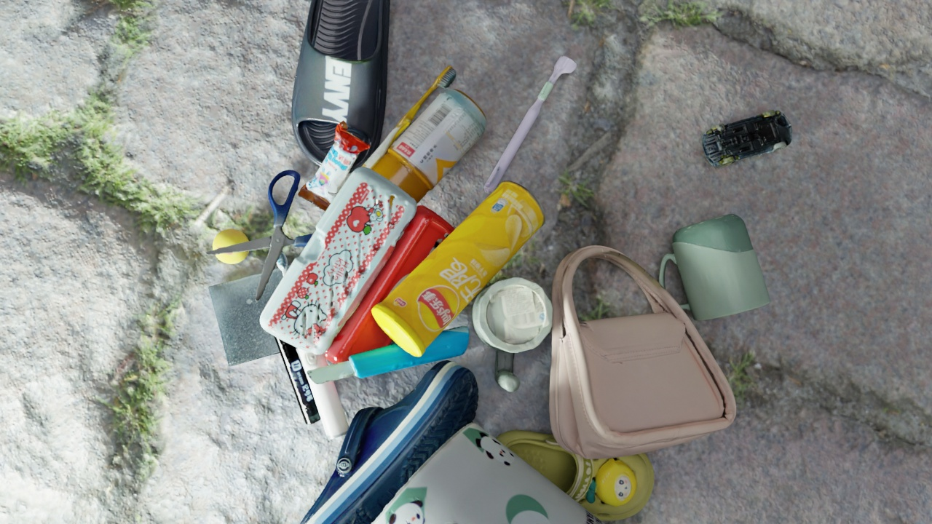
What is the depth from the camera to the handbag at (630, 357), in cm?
72.9
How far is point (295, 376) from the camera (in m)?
0.742
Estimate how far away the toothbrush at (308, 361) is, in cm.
74.9
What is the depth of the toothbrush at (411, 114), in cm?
78.4
